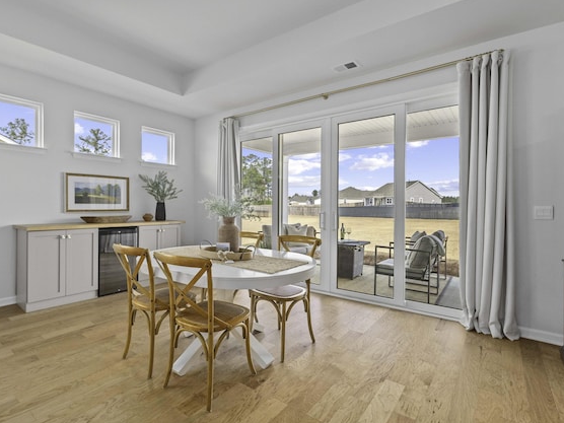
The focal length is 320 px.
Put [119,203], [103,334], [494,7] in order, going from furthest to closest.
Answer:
[119,203] > [103,334] > [494,7]

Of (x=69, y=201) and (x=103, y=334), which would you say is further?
(x=69, y=201)

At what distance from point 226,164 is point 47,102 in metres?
2.29

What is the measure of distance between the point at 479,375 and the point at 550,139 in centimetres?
198

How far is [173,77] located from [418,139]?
3178 millimetres

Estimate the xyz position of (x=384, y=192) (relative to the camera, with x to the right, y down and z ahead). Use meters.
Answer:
(1.17, -0.22, 3.59)

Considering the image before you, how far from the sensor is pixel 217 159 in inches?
198

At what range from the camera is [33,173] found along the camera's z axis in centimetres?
368

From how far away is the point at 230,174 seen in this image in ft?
15.8

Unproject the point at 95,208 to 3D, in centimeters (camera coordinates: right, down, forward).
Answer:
(-248, -4, 422)

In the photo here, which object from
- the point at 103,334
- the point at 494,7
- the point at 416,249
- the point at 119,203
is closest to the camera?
the point at 494,7

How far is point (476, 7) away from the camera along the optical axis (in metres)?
2.37

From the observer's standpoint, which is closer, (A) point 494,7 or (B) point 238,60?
(A) point 494,7

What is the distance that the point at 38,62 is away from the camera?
3358mm

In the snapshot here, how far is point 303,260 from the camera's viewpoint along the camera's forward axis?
2.48m

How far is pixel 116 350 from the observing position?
248 centimetres

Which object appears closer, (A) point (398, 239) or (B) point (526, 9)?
(B) point (526, 9)

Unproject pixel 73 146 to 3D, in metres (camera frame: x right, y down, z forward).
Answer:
(-2.63, -0.82, 4.01)

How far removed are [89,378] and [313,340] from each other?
1.62m

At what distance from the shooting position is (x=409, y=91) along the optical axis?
3255mm

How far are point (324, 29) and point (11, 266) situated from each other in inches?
164

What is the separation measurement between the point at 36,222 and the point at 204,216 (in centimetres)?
223

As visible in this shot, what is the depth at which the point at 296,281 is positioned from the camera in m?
2.03
